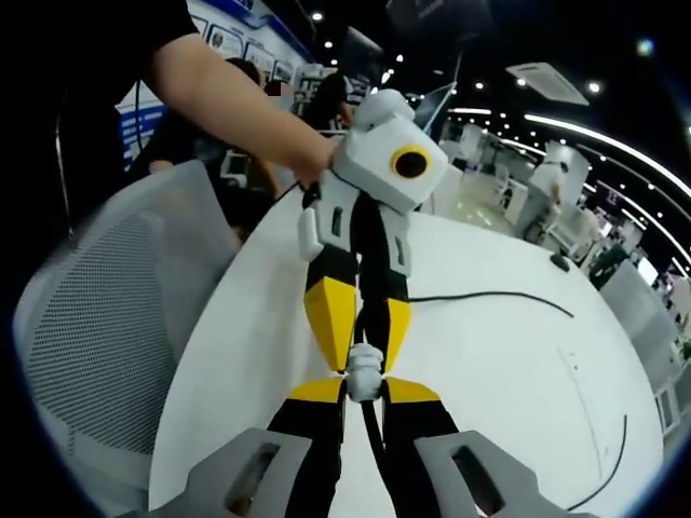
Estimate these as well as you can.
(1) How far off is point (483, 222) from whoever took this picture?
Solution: 123.6 inches
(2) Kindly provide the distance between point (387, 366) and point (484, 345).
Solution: 9.1 inches
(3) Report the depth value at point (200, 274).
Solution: 10.2 inches
